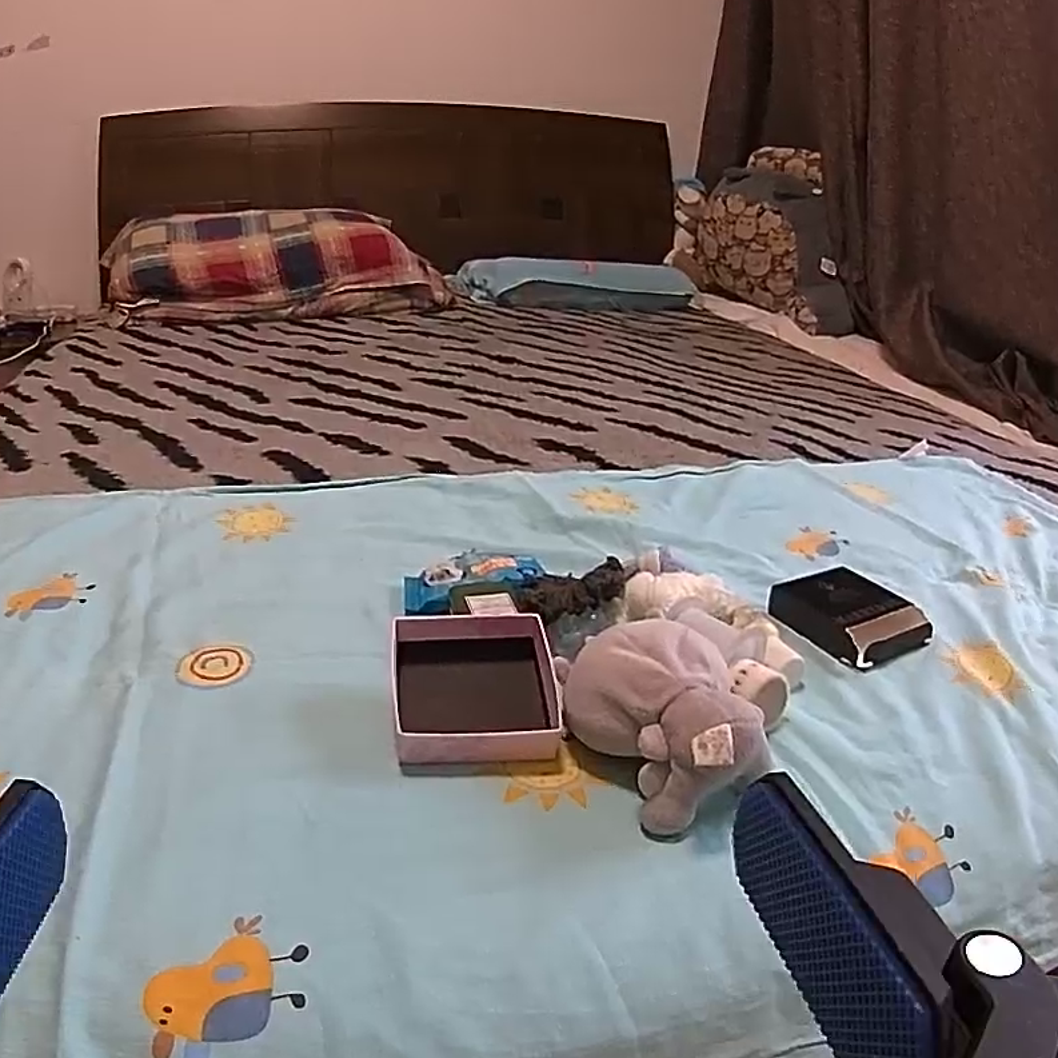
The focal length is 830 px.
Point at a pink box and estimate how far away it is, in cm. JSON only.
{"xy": [476, 690], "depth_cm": 39.9}
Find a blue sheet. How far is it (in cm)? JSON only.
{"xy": [272, 829], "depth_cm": 33.5}
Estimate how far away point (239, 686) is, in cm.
43.4
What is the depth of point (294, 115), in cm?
181.5
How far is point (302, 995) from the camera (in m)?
0.260
